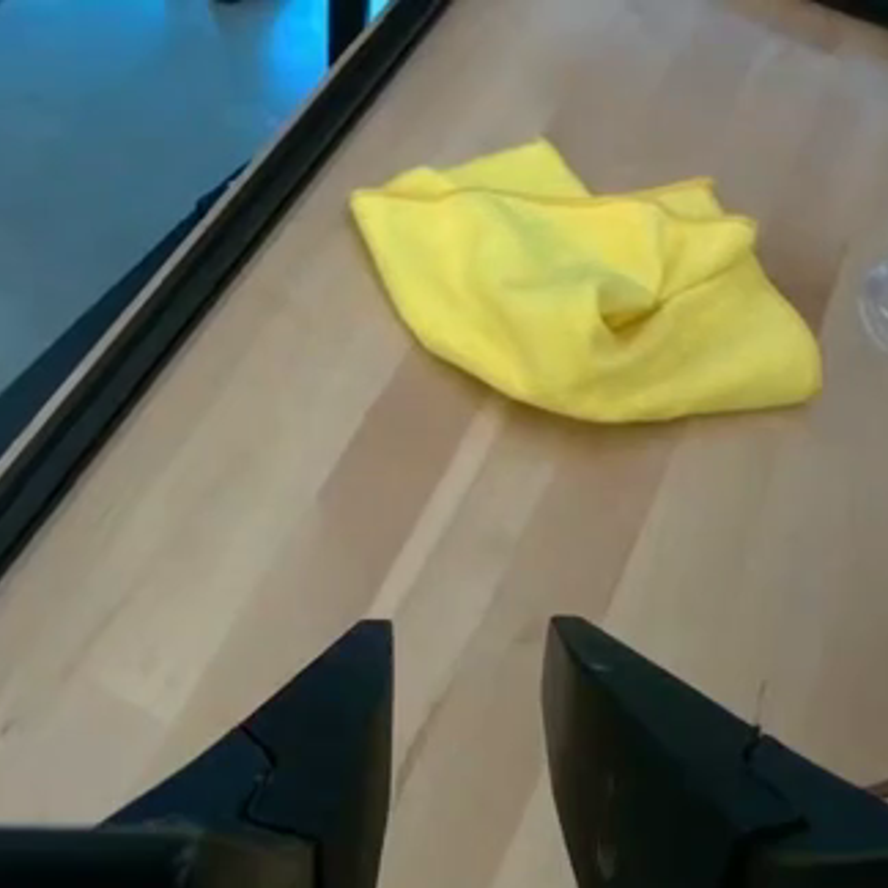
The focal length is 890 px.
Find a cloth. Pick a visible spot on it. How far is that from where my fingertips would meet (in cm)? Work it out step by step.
Where the fingertips would meet: pixel (474, 656), depth ≈ 11.0 cm
Cloth: pixel (598, 300), depth ≈ 40.7 cm
Forward = object depth − fingertip depth = 40.7 − 11.0 = 29.7 cm
Right of the fingertips ≈ 8.5 cm
Down from the fingertips ≈ -11.2 cm
Distance = √(forward² + right² + down²) = √(29.7² + 8.5² + (-11.2)²) = 32.9 cm
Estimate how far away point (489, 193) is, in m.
0.480
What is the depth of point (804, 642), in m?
0.398
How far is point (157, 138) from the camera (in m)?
1.695
